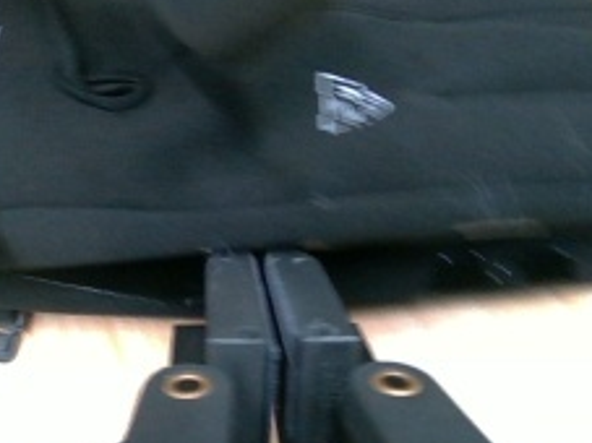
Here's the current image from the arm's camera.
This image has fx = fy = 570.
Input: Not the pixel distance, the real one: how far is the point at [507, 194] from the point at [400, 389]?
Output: 4.6 centimeters
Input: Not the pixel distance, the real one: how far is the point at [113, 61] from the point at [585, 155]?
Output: 8.9 centimeters
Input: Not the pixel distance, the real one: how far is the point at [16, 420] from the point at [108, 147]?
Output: 5.6 centimeters
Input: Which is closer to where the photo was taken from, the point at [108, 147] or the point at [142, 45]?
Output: The point at [108, 147]
